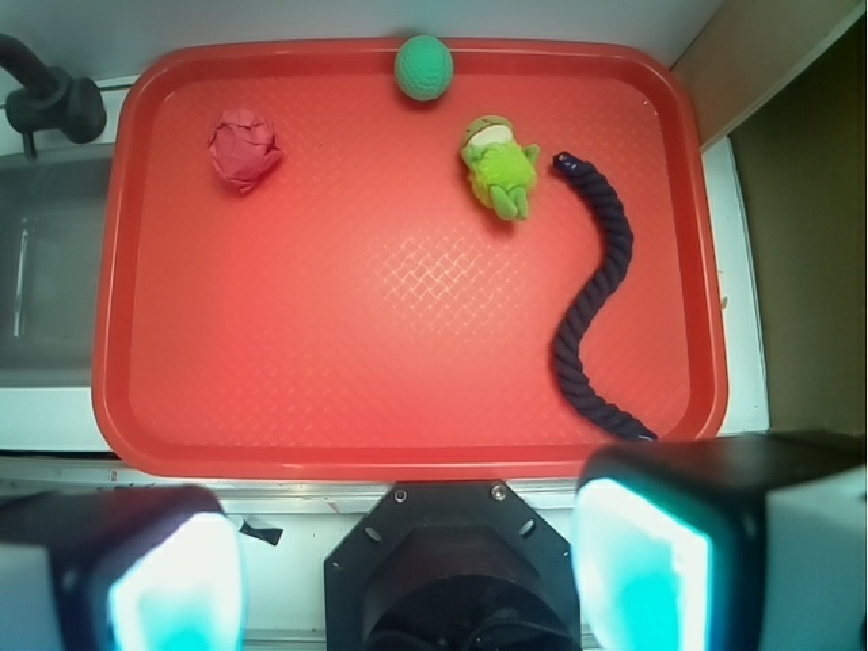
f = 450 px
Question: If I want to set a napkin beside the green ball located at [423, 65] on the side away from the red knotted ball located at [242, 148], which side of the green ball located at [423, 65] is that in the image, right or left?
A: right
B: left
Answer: A

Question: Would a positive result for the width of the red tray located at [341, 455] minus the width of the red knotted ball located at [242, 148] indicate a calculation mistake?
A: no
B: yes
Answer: A

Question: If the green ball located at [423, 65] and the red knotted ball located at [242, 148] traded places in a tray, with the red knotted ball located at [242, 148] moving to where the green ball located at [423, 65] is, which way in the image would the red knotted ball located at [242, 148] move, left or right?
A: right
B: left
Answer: A

